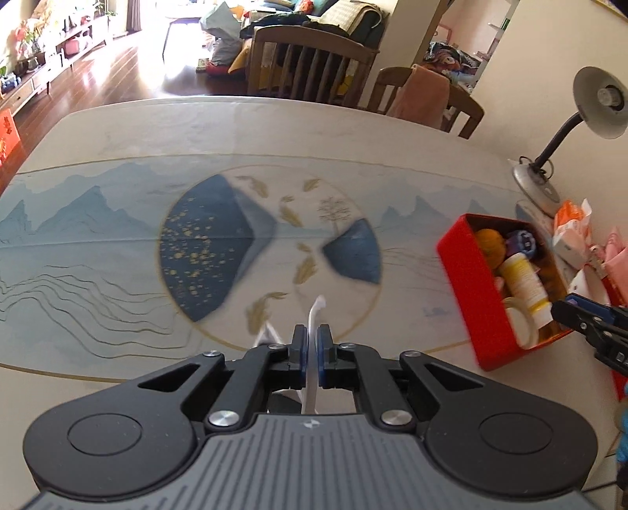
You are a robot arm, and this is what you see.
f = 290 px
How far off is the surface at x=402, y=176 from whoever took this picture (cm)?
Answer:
43.5
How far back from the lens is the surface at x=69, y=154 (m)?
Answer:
0.312
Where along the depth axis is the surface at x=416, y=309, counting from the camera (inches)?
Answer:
11.9
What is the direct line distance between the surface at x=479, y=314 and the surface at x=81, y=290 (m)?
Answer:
0.417
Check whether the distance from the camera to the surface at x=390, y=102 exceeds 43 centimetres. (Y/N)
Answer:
Y
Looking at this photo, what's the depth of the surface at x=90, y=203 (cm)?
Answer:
27.9
